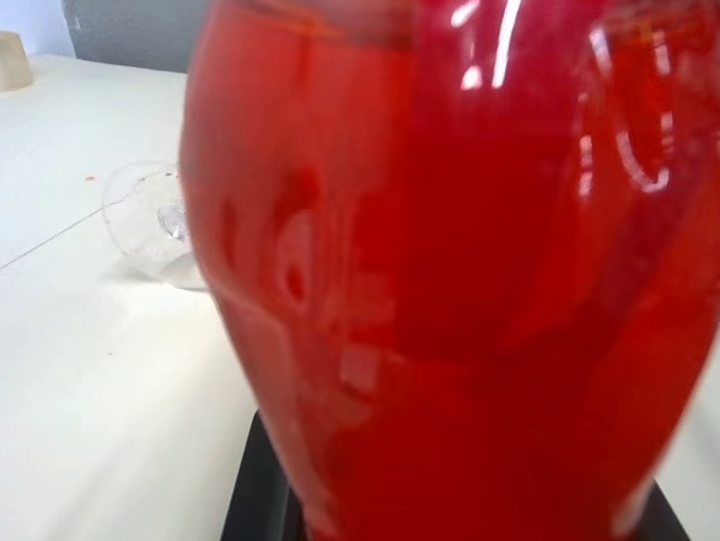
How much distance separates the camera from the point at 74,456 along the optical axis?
0.202 meters

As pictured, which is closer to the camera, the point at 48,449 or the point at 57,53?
the point at 48,449

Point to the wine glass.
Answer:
(150, 218)

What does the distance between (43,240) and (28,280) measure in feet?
0.162

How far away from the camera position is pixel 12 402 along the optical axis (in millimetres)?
224

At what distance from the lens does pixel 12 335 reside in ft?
0.850

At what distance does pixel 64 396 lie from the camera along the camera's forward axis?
227 millimetres

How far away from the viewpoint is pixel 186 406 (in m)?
0.224

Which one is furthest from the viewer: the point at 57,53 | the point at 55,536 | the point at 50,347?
the point at 57,53

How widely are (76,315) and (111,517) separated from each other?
0.427ft

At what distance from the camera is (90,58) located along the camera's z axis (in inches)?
34.23

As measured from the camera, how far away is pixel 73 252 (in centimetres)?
32.1

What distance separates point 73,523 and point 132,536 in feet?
0.078

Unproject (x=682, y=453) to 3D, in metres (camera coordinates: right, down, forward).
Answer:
(0.143, 0.081, 0.207)

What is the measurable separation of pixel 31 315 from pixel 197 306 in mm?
92

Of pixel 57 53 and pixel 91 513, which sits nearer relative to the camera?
pixel 91 513

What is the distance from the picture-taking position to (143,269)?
0.998ft

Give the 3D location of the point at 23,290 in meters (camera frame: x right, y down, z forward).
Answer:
(-0.200, 0.012, 0.289)
